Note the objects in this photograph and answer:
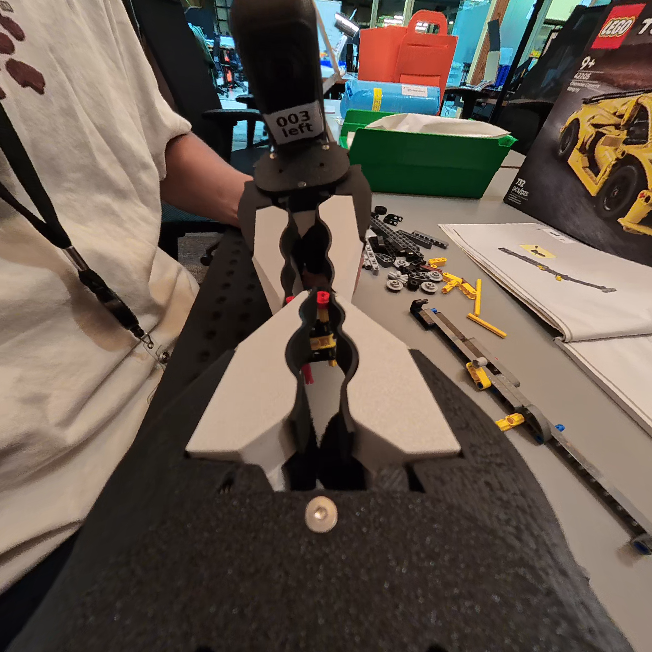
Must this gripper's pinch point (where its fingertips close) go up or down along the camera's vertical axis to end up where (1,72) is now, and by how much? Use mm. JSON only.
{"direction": "up", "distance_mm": 129}

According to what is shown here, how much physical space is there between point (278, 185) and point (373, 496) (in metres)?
0.200

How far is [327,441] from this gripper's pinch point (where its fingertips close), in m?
0.098

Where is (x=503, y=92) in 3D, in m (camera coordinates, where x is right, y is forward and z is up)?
(1.441, 2.226, 1.900)

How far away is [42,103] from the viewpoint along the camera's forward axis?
0.174 m

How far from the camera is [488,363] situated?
237mm

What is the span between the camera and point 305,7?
0.133 m

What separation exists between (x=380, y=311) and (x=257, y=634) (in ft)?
0.858

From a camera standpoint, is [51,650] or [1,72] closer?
[51,650]

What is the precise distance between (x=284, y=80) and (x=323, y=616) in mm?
225

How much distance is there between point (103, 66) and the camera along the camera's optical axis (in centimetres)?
22.0

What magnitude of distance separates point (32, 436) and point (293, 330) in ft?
0.571

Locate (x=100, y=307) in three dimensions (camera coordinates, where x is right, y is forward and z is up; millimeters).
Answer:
(-166, 201, 14)

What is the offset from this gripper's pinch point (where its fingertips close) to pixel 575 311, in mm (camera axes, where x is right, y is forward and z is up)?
(260, 132, 0)

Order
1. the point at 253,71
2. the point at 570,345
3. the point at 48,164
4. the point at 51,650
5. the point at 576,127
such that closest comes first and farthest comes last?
the point at 51,650 → the point at 253,71 → the point at 48,164 → the point at 570,345 → the point at 576,127

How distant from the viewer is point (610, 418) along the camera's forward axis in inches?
8.31

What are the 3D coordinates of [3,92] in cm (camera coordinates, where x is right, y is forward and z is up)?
(-18.4, 15.6, 13.3)

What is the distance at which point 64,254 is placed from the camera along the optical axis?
0.179 metres

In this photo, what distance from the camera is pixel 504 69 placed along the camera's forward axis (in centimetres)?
308.0

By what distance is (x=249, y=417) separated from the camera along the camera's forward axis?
0.236 ft

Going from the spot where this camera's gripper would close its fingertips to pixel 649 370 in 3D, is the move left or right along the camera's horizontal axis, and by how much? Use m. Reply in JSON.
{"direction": "right", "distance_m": 0.287}

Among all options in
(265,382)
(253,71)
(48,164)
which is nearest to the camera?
(265,382)

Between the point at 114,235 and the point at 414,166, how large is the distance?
1.580 feet

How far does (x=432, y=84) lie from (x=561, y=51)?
58.7cm

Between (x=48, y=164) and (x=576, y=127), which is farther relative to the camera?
(x=576, y=127)

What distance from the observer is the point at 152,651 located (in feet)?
0.119

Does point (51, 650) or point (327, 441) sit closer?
point (51, 650)
